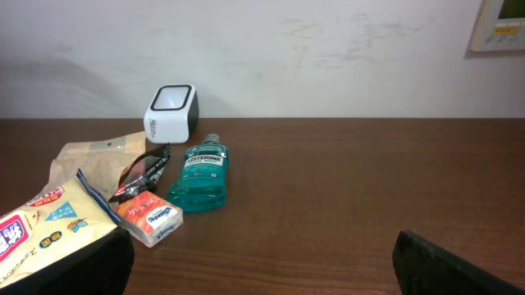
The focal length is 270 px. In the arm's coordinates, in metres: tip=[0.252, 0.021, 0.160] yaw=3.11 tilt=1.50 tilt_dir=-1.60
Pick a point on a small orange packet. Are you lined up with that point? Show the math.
Small orange packet: pixel (152, 216)
Where the gripper would land if lowered straight down: below the image
Error right in the image: about -0.136 m
Error up in the image: about 0.170 m
Image right, in the arm's axes = (cos(yaw), sin(yaw)) = (cos(3.11), sin(3.11)) = (-1.000, 0.032)
Image up, in the arm's axes = (-sin(yaw), cos(yaw)) = (-0.032, -1.000)
Move = error right * image right + error up * image up = -0.136 * (-1.000, 0.032) + 0.170 * (-0.032, -1.000) = (0.131, -0.174) m
New position = tip + move = (0.252, 0.021) + (0.131, -0.174) = (0.383, -0.153) m
Distance to move = sqrt(0.131^2 + (-0.174)^2) = 0.218 m
Lined up (within 0.02 m)? 0.218 >= 0.02, so no
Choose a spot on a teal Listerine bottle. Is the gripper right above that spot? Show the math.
Teal Listerine bottle: pixel (198, 192)
Where the gripper would land if lowered straight down: below the image
Error right in the image: about -0.091 m
Error up in the image: about 0.214 m
Image right, in the arm's axes = (cos(yaw), sin(yaw)) = (cos(3.11), sin(3.11)) = (-1.000, 0.032)
Image up, in the arm's axes = (-sin(yaw), cos(yaw)) = (-0.032, -1.000)
Move = error right * image right + error up * image up = -0.091 * (-1.000, 0.032) + 0.214 * (-0.032, -1.000) = (0.084, -0.217) m
New position = tip + move = (0.252, 0.021) + (0.084, -0.217) = (0.336, -0.196) m
Distance to move = sqrt(0.084^2 + (-0.217)^2) = 0.233 m
Lined up (within 0.02 m)? 0.233 >= 0.02, so no
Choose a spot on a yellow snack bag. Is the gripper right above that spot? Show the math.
Yellow snack bag: pixel (66, 218)
Where the gripper would land if lowered straight down: below the image
Error right in the image: about -0.218 m
Error up in the image: about 0.147 m
Image right, in the arm's axes = (cos(yaw), sin(yaw)) = (cos(3.11), sin(3.11)) = (-1.000, 0.032)
Image up, in the arm's axes = (-sin(yaw), cos(yaw)) = (-0.032, -1.000)
Move = error right * image right + error up * image up = -0.218 * (-1.000, 0.032) + 0.147 * (-0.032, -1.000) = (0.213, -0.154) m
New position = tip + move = (0.252, 0.021) + (0.213, -0.154) = (0.465, -0.133) m
Distance to move = sqrt(0.213^2 + (-0.154)^2) = 0.263 m
Lined up (within 0.02 m)? 0.263 >= 0.02, so no
